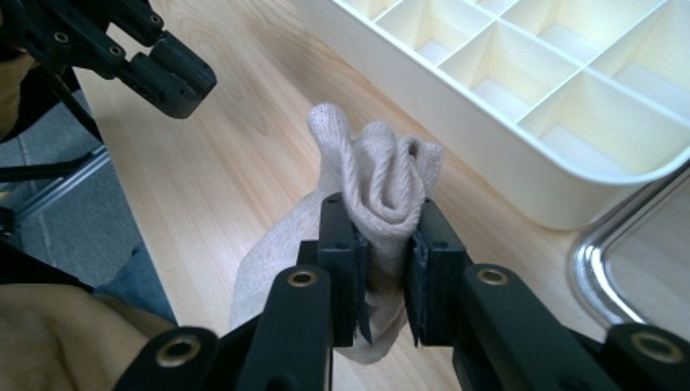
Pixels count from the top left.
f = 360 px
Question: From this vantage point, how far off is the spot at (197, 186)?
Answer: 27.9cm

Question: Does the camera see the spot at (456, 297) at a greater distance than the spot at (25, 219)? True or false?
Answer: false

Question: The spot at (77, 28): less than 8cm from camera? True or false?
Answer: false

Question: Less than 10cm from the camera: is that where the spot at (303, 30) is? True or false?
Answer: false

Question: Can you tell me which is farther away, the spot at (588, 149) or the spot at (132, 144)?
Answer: the spot at (132, 144)

